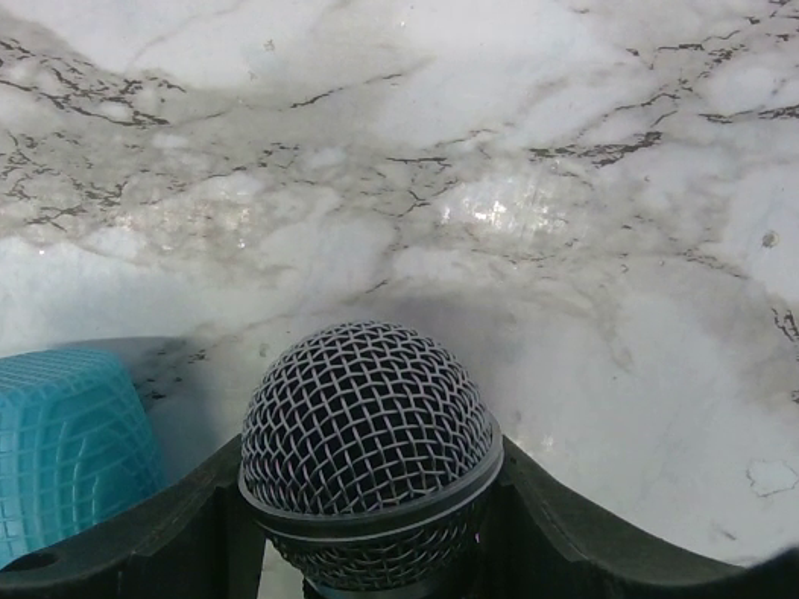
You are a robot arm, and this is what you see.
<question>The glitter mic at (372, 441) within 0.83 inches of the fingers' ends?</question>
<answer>No</answer>
